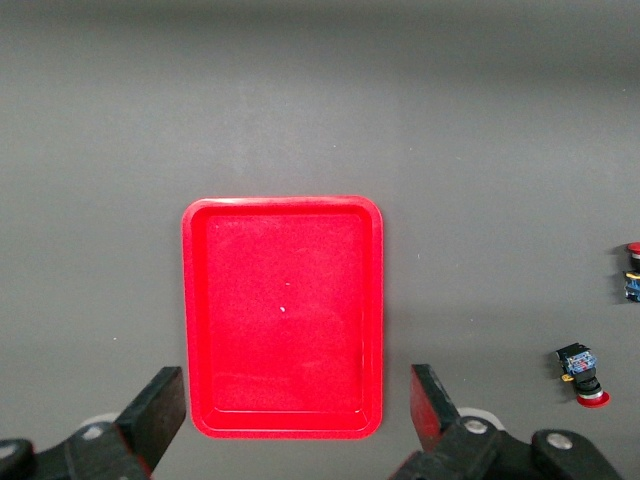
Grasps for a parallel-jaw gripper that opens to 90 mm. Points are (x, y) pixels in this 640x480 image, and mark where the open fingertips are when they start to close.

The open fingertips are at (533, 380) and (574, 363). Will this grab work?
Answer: No

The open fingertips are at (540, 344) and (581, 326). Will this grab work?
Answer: No

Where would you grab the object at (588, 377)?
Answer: [[545, 369], [599, 348]]

